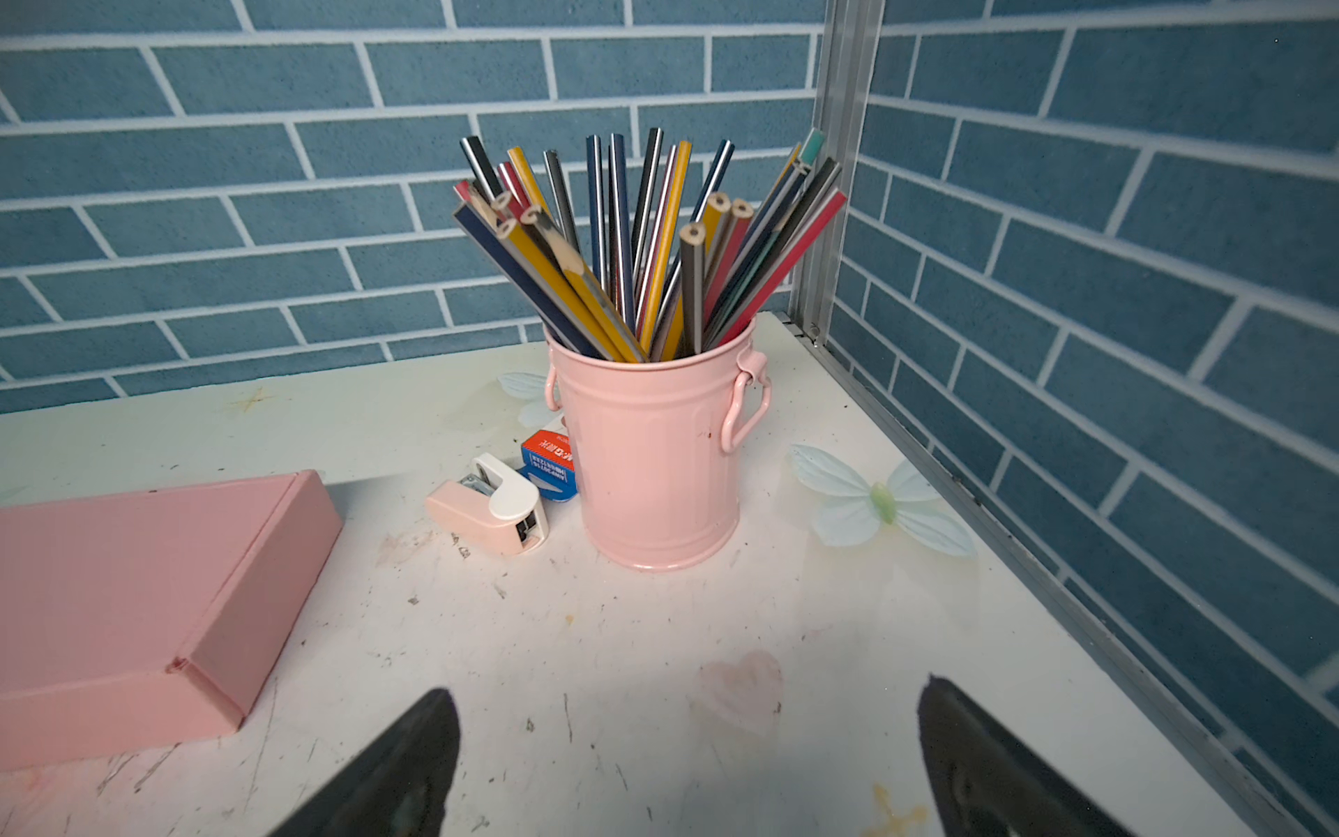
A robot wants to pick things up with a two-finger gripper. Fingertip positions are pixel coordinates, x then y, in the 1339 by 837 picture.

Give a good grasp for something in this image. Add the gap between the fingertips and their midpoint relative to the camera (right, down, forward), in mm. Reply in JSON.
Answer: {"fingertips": [[410, 550], [533, 470]], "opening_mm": 79, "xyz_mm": [-120, 38, 278]}

